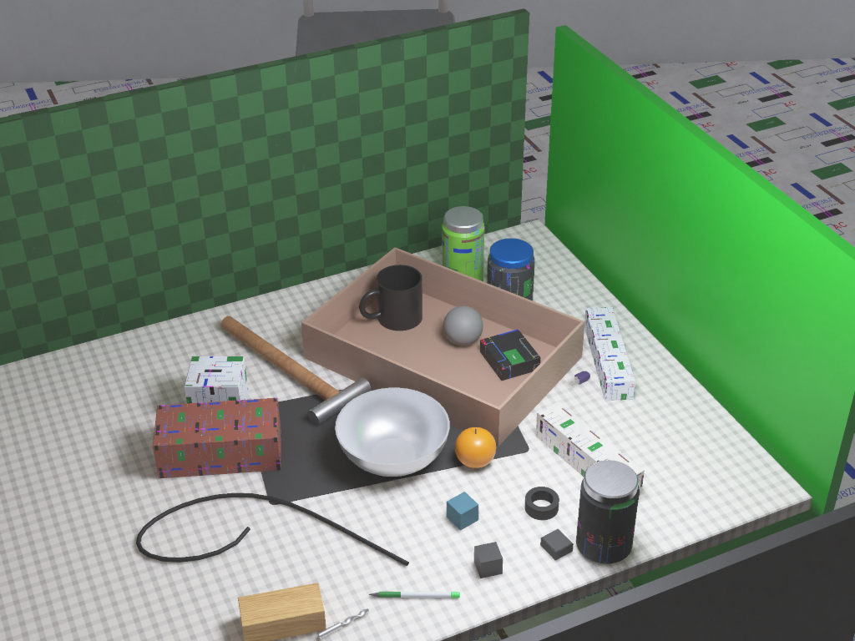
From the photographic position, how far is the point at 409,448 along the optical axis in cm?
194.3

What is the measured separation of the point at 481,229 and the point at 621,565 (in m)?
0.674

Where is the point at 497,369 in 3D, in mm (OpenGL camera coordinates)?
(113, -79, -2071)

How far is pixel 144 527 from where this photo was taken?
181.5 cm

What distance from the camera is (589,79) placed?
2.173 meters

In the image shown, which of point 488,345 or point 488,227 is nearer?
point 488,345

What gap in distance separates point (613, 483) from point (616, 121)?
69.6 cm

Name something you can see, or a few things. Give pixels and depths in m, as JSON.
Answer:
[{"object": "hammer", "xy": [299, 373], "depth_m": 2.056}, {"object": "ball", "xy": [462, 325], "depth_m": 2.096}]

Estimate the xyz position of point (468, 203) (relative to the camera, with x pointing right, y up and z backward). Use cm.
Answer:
(8.0, 22.7, -247.4)

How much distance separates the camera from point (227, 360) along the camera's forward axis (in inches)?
78.90

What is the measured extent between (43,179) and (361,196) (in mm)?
578

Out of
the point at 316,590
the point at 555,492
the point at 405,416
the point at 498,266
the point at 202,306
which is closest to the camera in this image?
the point at 316,590

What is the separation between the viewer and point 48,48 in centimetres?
422.4

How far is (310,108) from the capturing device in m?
2.203

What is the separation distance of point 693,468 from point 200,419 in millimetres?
739

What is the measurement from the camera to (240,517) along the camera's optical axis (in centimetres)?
184.1

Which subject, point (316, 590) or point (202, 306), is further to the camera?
point (202, 306)

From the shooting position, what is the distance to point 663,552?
1.780 m
